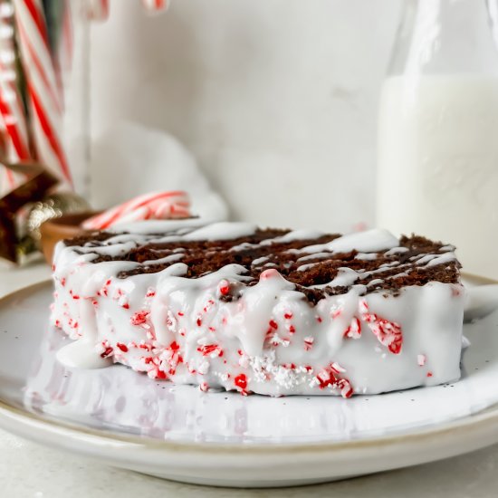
the chocolate peppermint bread located at (x=263, y=307) distance from lens (centimeters) = 27
the white cloth napkin located at (x=148, y=169) distance from lens (centimeters) = 47
the gold ornament located at (x=52, y=212) distance from lens (centimeters) = 43
the surface at (x=286, y=80) distance from lens (centimeters) = 44
